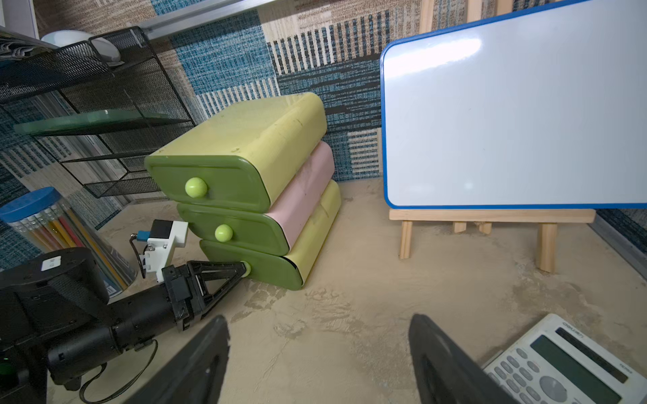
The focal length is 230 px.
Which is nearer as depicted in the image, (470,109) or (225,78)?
(470,109)

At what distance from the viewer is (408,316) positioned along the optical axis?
0.999ft

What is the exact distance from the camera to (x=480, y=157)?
0.963 ft

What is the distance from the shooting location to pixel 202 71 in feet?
1.75

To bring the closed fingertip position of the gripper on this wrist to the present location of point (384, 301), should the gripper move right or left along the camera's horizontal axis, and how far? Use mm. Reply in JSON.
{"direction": "right", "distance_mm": 93}

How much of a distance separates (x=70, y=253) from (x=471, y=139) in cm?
48.4

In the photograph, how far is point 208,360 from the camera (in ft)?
0.26

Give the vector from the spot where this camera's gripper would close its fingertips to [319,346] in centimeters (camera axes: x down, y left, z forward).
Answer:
(13.0, 0.0, 20.4)

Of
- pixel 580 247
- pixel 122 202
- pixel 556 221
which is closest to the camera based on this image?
pixel 556 221

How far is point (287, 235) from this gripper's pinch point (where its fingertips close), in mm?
215

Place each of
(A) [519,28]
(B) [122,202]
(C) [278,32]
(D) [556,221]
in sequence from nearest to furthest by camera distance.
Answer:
(A) [519,28] → (D) [556,221] → (C) [278,32] → (B) [122,202]

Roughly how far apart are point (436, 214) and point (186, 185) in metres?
0.33

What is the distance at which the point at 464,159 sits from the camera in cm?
30.0

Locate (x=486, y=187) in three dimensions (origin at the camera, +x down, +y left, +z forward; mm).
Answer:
(-16, -219, 299)

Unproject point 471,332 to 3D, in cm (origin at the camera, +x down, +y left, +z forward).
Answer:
(15.0, -18.5, 27.6)

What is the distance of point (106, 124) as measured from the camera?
0.48 m

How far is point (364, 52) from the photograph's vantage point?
0.46m

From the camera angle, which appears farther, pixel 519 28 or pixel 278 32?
pixel 278 32

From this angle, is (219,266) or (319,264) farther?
(319,264)

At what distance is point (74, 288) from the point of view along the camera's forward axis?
216mm

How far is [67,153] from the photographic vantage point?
657mm

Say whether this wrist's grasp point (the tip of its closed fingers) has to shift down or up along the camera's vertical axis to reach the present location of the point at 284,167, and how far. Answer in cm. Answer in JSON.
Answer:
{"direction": "up", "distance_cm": 8.9}

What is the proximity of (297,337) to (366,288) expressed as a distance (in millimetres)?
119

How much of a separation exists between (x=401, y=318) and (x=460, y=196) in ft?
0.57

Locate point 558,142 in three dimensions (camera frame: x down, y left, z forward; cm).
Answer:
(-6.2, -28.0, 26.5)

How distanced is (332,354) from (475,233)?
11.52 inches

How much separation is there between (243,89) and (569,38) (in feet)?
1.80
